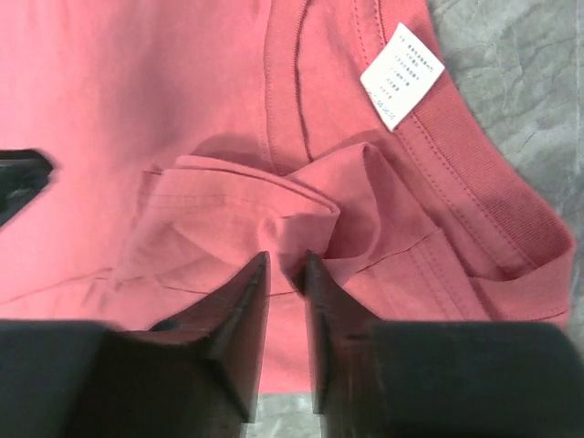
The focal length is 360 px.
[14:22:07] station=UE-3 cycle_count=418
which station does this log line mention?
the log line mentions station UE-3.
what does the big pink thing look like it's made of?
it looks like it's made of soft fabric with stitched seams.
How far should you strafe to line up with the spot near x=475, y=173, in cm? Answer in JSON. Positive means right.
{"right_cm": 7.7}
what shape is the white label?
roughly rectangular
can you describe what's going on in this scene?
a pink piece of cloth, probably a garment, is spread out on a mottled grey surface, with a bunched-up fold near the middle. a white tag with small print sits on it towards the upper right. dark, blurry gripper fingers reach in from the bottom, and another dark object pokes in at the left edge.
